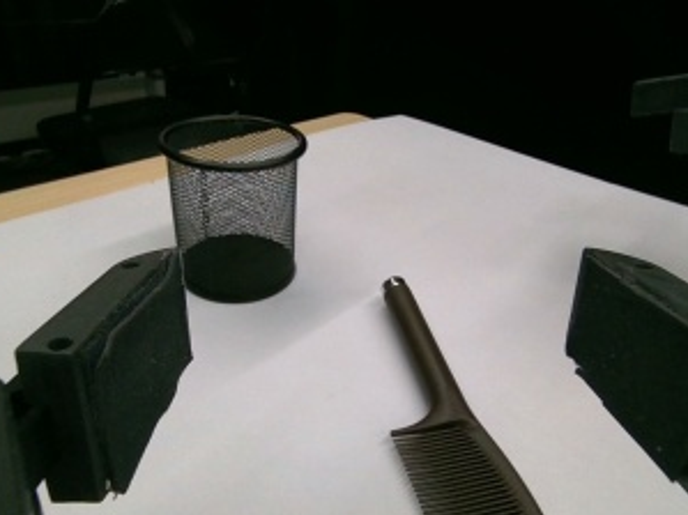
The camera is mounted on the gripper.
- After a horizontal mirror of the image, is the comb seen at column 452, row 426 found to the right or left of the cup seen at column 233, row 208?
= left
- Suppose the comb seen at column 452, row 426 and a cup placed at the exact middle of the image trade positions. Which way does the comb seen at column 452, row 426 travel, right or left?
= left
- Would it be wrong to say the cup seen at column 233, row 208 is in the right half of the picture?
= yes
